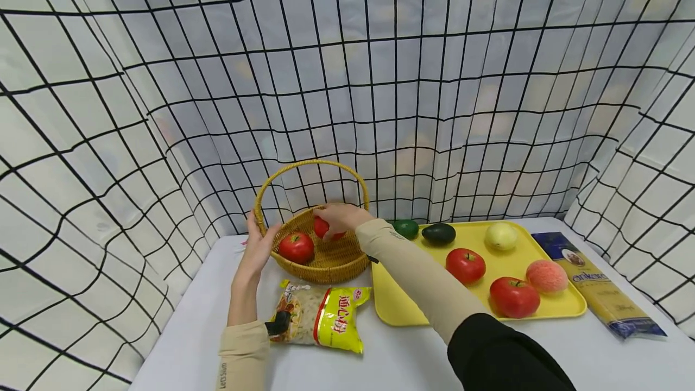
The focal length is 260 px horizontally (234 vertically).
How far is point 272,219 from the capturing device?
778 millimetres

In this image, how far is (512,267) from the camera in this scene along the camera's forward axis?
610 mm

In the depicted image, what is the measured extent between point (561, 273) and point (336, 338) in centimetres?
46.9

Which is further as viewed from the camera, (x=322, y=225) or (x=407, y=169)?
(x=407, y=169)

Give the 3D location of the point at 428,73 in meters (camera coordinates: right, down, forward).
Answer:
(0.142, -0.278, 0.547)

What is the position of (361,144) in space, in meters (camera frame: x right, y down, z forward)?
(0.004, -0.135, 0.635)

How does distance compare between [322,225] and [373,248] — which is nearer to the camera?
[373,248]

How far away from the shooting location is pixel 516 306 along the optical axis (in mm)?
491

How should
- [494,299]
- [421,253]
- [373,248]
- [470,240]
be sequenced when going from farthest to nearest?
1. [470,240]
2. [494,299]
3. [373,248]
4. [421,253]

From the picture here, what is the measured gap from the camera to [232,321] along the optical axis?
406 millimetres

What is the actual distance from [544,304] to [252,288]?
0.56m

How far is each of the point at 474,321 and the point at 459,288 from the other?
5.0cm

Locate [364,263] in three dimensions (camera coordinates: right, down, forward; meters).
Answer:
(0.011, 0.180, 0.623)

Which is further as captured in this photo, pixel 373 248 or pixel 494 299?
pixel 494 299

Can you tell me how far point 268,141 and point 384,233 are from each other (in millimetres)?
386

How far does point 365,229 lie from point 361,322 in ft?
0.74

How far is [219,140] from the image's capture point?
625mm

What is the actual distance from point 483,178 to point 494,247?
0.20m

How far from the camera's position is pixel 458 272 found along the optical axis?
0.56 meters

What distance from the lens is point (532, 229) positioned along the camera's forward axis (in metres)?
0.71

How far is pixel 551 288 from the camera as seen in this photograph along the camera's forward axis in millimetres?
530

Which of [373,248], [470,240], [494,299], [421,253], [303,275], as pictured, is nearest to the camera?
[421,253]

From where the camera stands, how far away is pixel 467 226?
69.5 cm
